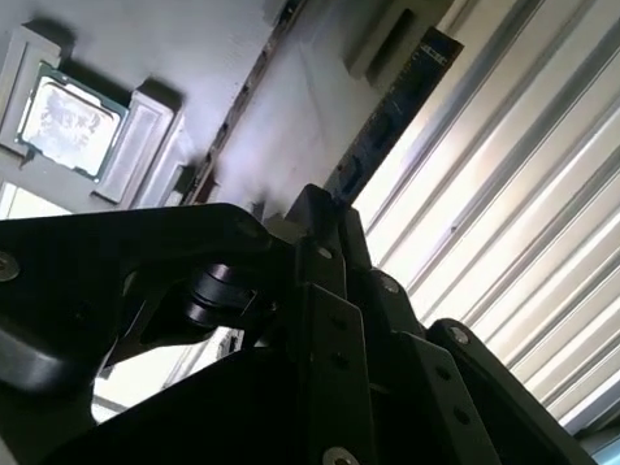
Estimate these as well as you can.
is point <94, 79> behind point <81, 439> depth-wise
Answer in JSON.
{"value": true}
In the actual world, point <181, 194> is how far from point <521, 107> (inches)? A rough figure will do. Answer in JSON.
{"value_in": 6}
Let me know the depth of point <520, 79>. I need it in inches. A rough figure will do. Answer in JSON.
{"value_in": 9}
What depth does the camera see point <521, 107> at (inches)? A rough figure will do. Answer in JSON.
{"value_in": 9}
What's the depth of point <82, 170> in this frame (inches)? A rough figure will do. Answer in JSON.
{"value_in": 8}
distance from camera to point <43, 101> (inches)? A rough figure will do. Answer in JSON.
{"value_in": 8}
